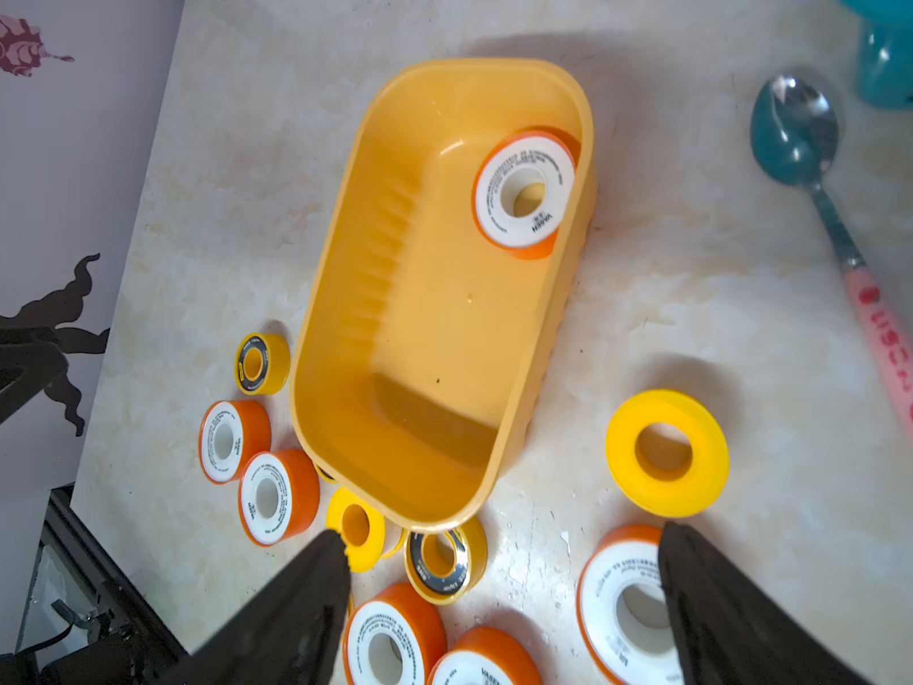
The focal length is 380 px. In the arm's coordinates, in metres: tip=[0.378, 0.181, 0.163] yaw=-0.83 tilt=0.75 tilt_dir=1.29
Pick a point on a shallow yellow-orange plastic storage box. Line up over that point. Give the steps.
Shallow yellow-orange plastic storage box: at (432, 319)
Going straight down, the gripper lands at: (609, 470)
Offset right in the picture ≈ -0.137 m
Offset up in the picture ≈ 0.090 m
Picture right, in the arm's axes = (cos(yaw), sin(yaw)) = (cos(-0.83), sin(-0.83)) = (0.675, -0.738)
Picture up, in the arm's axes = (-sin(yaw), cos(yaw)) = (0.738, 0.675)
Move = offset right × picture right + offset up × picture up = -0.137 × (0.675, -0.738) + 0.090 × (0.738, 0.675) = (-0.026, 0.162) m
New position = tip + move = (0.378, 0.181) + (-0.026, 0.162) = (0.352, 0.343) m
Distance to move = √((-0.026)² + 0.162²) = 0.164 m
Lined up before the move (within 0.02 m)? 0.164 ≥ 0.02, so no
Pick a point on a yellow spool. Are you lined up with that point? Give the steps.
Yellow spool: at (675, 493)
Going straight down, the gripper lands at: (609, 470)
Offset right in the picture ≈ 0.032 m
Offset up in the picture ≈ -0.008 m
Picture right, in the arm's axes = (cos(yaw), sin(yaw)) = (cos(-0.83), sin(-0.83)) = (0.675, -0.738)
Picture up, in the arm's axes = (-sin(yaw), cos(yaw)) = (0.738, 0.675)
Move = offset right × picture right + offset up × picture up = 0.032 × (0.675, -0.738) + (-0.008) × (0.738, 0.675) = (0.016, -0.029) m
New position = tip + move = (0.378, 0.181) + (0.016, -0.029) = (0.394, 0.152) m
Distance to move = √(0.016² + (-0.029)²) = 0.033 m
Lined up (within 0.02 m)? 0.033 ≥ 0.02, so no
